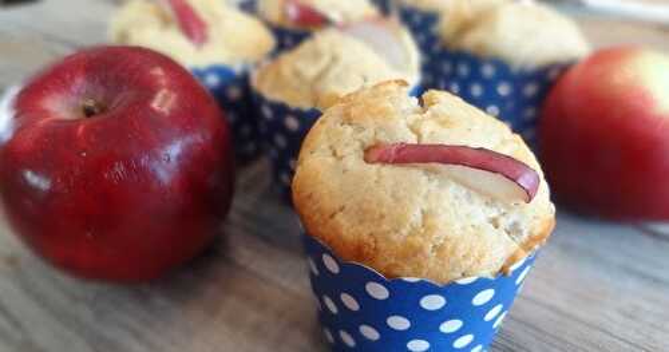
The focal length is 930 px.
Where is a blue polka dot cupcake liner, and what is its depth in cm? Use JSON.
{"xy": [497, 87], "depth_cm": 38.4}
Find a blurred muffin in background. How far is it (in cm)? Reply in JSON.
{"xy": [325, 82], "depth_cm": 33.6}
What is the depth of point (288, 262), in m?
0.344
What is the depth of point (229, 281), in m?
0.337
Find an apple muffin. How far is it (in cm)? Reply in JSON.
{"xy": [416, 194], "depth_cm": 27.0}
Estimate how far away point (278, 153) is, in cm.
35.7
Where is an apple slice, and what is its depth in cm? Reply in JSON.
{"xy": [467, 167], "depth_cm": 27.1}
